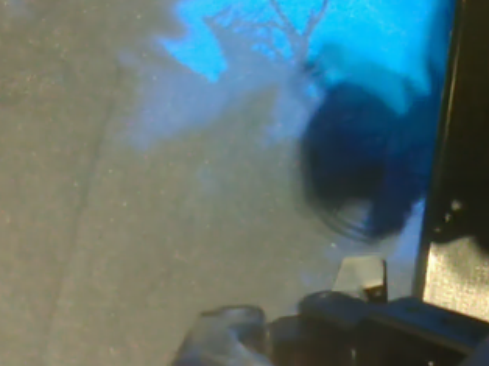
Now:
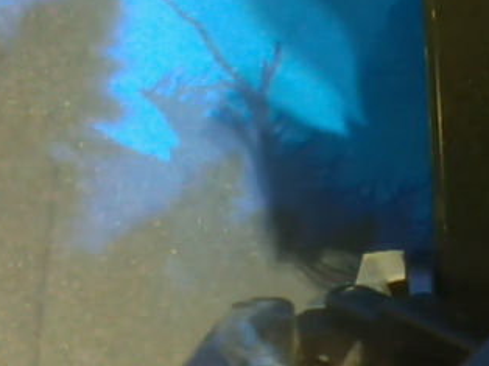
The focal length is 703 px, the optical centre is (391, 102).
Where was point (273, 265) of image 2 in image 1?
[289, 189]
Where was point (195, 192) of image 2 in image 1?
[233, 113]
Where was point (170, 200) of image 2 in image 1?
[211, 116]
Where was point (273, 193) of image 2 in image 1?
[299, 127]
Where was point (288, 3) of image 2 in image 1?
out of view
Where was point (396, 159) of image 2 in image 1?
[411, 117]
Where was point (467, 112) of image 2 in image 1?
[479, 85]
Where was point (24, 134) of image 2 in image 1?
[98, 36]
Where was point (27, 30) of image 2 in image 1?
out of view
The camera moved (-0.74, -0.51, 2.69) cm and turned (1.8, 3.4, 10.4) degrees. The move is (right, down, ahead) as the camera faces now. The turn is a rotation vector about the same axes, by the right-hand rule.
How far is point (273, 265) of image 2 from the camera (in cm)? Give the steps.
In image 1: (289, 189)
Lens distortion: small
Without the rotation = (289, 189) rotated by (-1.8, -3.4, -10.4) degrees = (265, 233)
Parallax in y = 233 - 265 = -32 px
Pixels from centre = 233 - 102 = 131 px
Depth = (focal length * move down - pixels from centre * move ahead) / parallax = (703 * (-0.51) - 131 * 2.69) / (-32) = (-358.53 - 352.39) / (-32) = -710.92 / (-32) = 22.2 cm
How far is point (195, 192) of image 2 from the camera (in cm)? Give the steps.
In image 1: (233, 113)
Lens distortion: small
Without the rotation = (233, 113) rotated by (-1.8, -3.4, -10.4) degrees = (195, 168)
Parallax in y = 168 - 192 = -24 px
Pixels from centre = 168 - 102 = 66 px
Depth = (focal length * move down - pixels from centre * move ahead) / parallax = (703 * (-0.51) - 66 * 2.69) / (-24) = (-358.53 - 177.54) / (-24) = -536.07 / (-24) = 22.3 cm
